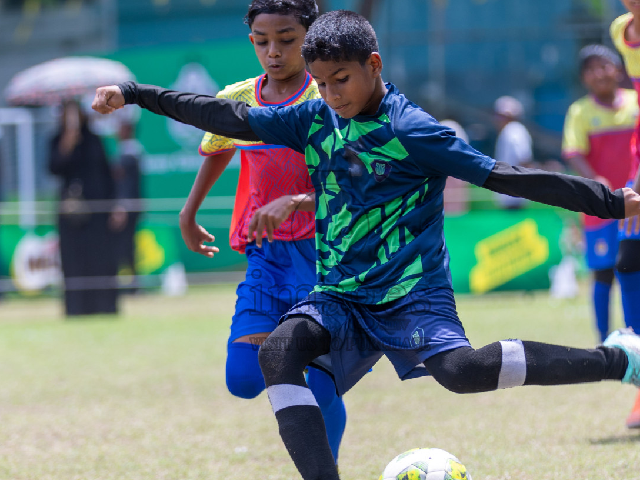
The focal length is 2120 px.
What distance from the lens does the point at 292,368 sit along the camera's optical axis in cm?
713

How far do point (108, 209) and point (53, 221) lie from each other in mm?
4298

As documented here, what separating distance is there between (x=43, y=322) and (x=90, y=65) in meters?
4.94

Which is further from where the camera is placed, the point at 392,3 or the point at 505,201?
the point at 392,3

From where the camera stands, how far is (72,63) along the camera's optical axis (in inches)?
1124

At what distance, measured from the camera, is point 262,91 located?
8454mm

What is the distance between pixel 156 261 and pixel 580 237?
6.35m

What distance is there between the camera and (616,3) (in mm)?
37870

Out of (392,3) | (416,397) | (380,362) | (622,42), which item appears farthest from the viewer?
(392,3)

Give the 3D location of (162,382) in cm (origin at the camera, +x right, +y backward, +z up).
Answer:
(-120, -1603, -108)

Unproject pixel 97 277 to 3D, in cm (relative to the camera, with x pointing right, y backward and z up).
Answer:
(-263, -2507, -45)

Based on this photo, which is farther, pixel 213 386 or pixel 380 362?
pixel 380 362

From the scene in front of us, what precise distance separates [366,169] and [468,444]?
12.8 ft

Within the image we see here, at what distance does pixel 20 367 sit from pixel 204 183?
363 inches

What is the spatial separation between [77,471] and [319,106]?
3.28 m

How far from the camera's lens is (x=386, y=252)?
7.19 m

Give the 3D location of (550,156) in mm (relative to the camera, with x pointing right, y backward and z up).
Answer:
(4138, -37916, 1502)

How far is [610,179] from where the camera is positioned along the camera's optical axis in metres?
15.4

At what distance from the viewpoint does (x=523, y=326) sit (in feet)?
66.7

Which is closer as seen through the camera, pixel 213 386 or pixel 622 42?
pixel 622 42

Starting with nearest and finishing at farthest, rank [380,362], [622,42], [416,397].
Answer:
[622,42], [416,397], [380,362]

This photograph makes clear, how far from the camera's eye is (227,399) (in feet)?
47.6

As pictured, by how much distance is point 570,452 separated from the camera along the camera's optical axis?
10222mm
